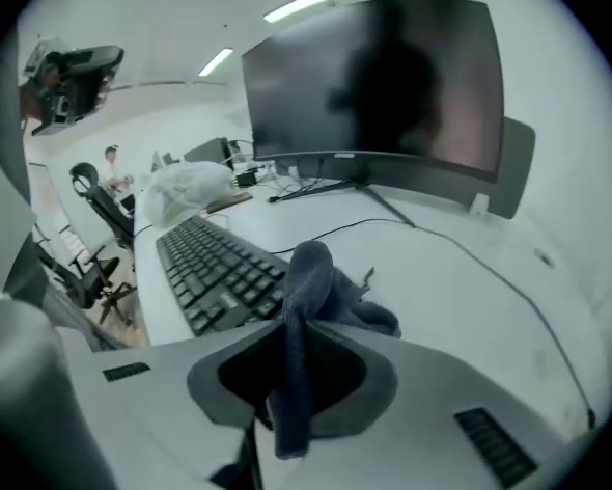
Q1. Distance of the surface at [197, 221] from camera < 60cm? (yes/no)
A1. yes

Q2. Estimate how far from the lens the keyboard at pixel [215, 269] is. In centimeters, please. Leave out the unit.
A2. 18.7

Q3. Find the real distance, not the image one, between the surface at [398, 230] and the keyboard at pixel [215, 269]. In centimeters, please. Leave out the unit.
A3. 29.7

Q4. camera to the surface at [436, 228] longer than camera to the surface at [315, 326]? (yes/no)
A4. yes

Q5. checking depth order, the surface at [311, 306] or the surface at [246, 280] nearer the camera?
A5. surface at [311, 306]

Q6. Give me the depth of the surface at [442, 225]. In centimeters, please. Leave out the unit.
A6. 25.7

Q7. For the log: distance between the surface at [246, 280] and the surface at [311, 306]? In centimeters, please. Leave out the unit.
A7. 9.6

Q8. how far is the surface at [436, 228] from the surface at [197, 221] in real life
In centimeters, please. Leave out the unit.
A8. 51.1

